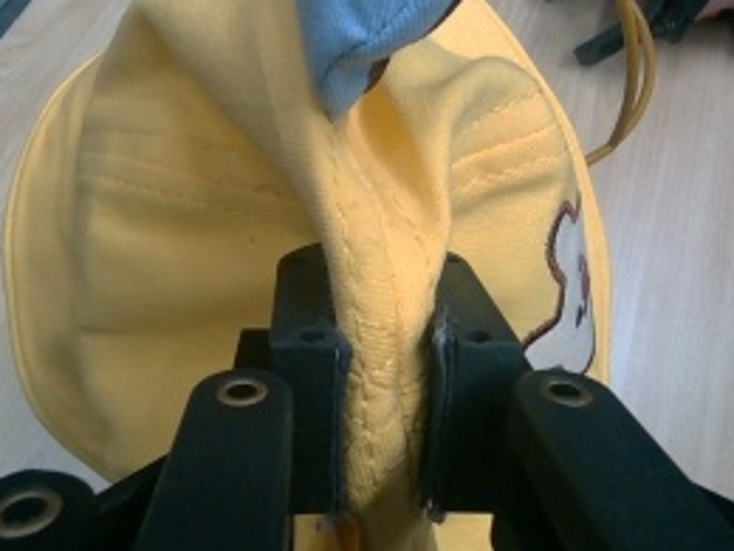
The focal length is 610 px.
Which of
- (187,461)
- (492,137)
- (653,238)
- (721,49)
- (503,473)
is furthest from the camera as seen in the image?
(721,49)

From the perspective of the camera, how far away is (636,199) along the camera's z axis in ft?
1.550

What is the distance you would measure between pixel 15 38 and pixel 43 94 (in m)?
0.068

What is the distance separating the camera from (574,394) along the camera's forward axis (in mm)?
77

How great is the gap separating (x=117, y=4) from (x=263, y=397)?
20.91 inches

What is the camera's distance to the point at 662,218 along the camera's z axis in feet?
1.536

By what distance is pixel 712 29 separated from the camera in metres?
0.555

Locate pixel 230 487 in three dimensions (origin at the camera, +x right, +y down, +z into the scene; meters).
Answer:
(-0.013, 0.020, 0.058)

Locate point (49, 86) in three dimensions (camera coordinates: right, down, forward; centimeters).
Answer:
(-24.9, -14.9, 45.8)

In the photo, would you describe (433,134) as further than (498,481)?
Yes

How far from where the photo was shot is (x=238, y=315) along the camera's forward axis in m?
0.146

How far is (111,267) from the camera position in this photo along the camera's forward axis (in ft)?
0.480

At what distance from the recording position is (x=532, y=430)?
70 mm

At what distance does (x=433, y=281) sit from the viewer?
0.308 feet

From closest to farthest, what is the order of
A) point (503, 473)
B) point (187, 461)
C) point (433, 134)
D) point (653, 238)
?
point (187, 461) → point (503, 473) → point (433, 134) → point (653, 238)

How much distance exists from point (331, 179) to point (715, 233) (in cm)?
45.8

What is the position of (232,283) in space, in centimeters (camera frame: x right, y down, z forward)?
(-3.2, 0.2, 14.4)

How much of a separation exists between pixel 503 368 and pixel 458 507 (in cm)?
2.1

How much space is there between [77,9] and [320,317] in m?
0.523

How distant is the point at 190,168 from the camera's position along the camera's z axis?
142 mm

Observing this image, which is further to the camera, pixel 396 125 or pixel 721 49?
pixel 721 49

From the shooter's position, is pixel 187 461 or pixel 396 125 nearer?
pixel 187 461

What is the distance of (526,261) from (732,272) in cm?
38.7
